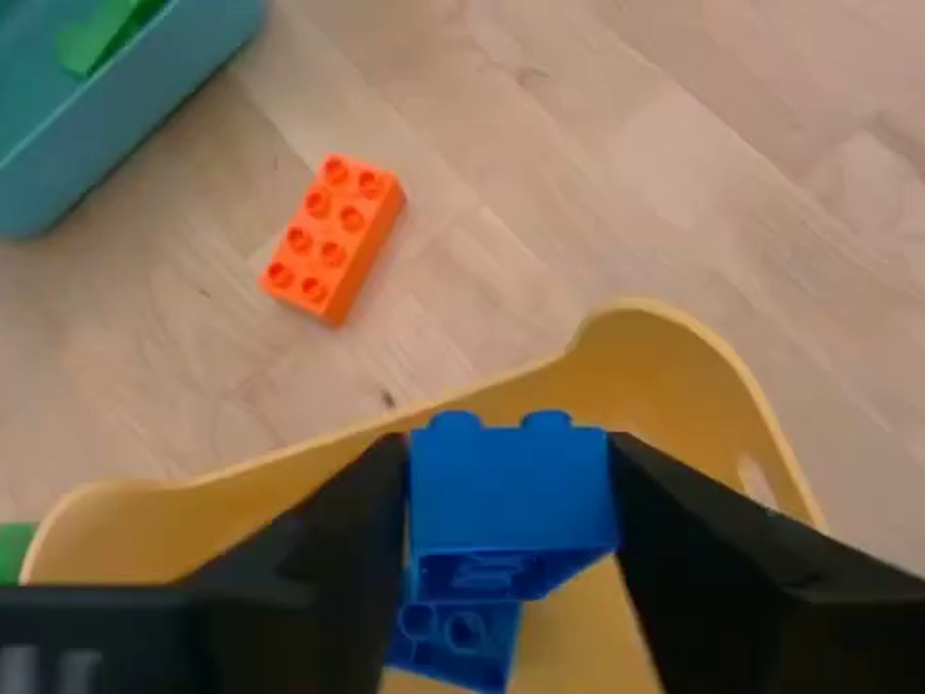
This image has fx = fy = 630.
### When rendering a z-buffer whose values increase with distance from the camera, which has the smaller value, the blue block at (511, 490) or the small orange studded plastic brick at (340, 224)?
the blue block

### Sweeping your gaze from the left side of the picture, which of the small orange studded plastic brick at (340, 224) or the blue block at (511, 490) would you notice earlier?
the small orange studded plastic brick

### With two side-by-side cameras at this spot, which would have the smaller pixel offset between views: the blue block at (511, 490) or the small orange studded plastic brick at (340, 224)?
the small orange studded plastic brick

### Were the small orange studded plastic brick at (340, 224) swapped with the blue block at (511, 490), would the small orange studded plastic brick at (340, 224) move toward the left side of the frame?
no

### With scissors working down from the picture's top, which of the blue block at (511, 490) or the small orange studded plastic brick at (340, 224) do they reach first?
the small orange studded plastic brick

